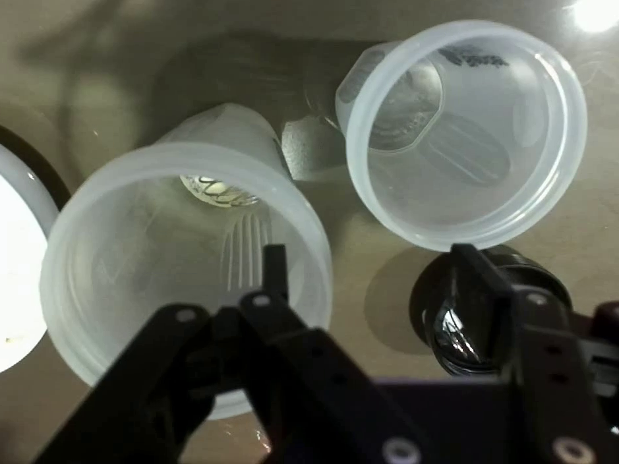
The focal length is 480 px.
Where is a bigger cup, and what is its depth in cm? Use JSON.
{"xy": [461, 103], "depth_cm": 28.5}
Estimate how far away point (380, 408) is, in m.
0.078
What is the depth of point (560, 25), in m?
0.296
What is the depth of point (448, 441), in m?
0.082
